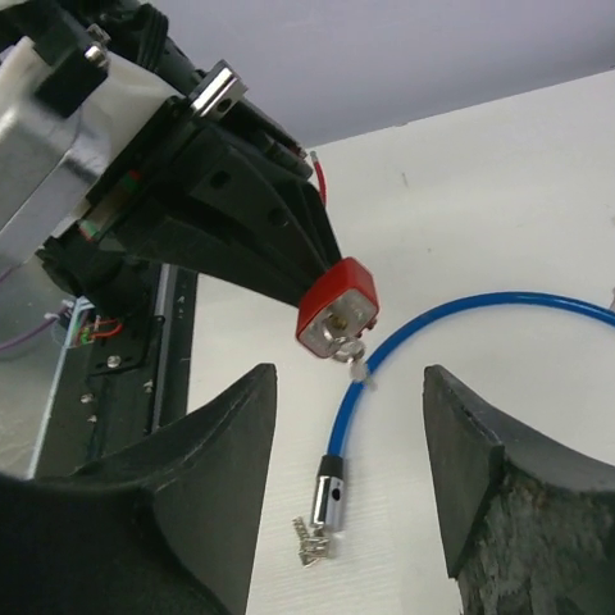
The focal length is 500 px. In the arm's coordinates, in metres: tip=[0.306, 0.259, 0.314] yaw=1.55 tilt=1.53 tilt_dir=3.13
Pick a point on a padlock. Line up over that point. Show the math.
Padlock: at (336, 308)
Where the gripper would land: (431, 573)
Error right in the picture ≈ -0.010 m
Error up in the picture ≈ 0.042 m
Picture right, in the arm's axes = (cos(yaw), sin(yaw)) = (cos(1.55), sin(1.55)) = (0.021, 1.000)
Picture up, in the arm's axes = (-sin(yaw), cos(yaw)) = (-1.000, 0.021)
Move = error right × picture right + error up × picture up = -0.010 × (0.021, 1.000) + 0.042 × (-1.000, 0.021) = (-0.042, -0.009) m
Target = tip + move = (0.306, 0.259) + (-0.042, -0.009) = (0.264, 0.250) m
Distance to move = √((-0.042)² + (-0.009)²) = 0.043 m
Lined up already (within 0.02 m)? 0.043 ≥ 0.02, so no
